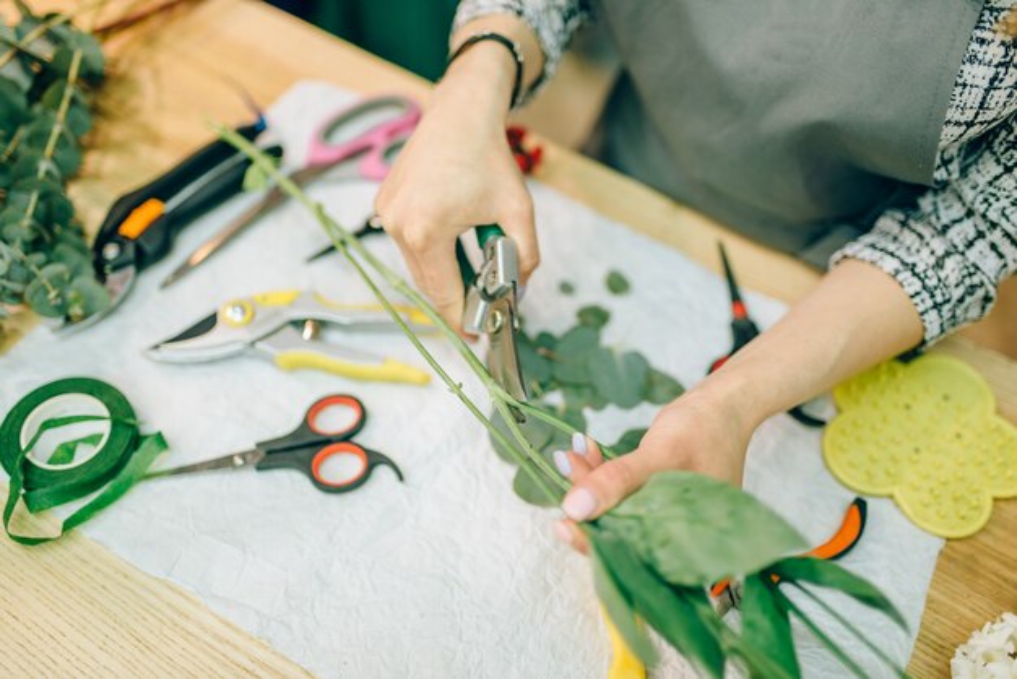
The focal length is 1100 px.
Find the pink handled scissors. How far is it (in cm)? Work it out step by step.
Position in the image: (328, 153)
Edge pixels: (163, 283), (416, 104)
Size in the image = √((416 − 163)² + (283 − 104)²) = 310 px
Actual size ≈ 24.0 cm
Depth = focal length × actual size / size in the image = 1100 × 24.0 / 310 = 85.2 cm
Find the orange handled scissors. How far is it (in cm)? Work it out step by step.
Position in the image: (311, 449)
Edge pixels: (148, 475), (389, 458)
Size in the image = √((389 − 148)² + (475 − 458)²) = 242 px
Actual size ≈ 15.5 cm
Depth = focal length × actual size / size in the image = 1100 × 15.5 / 242 = 70.5 cm
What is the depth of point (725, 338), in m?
0.789
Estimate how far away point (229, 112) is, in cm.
87.1
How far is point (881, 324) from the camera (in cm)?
70.9
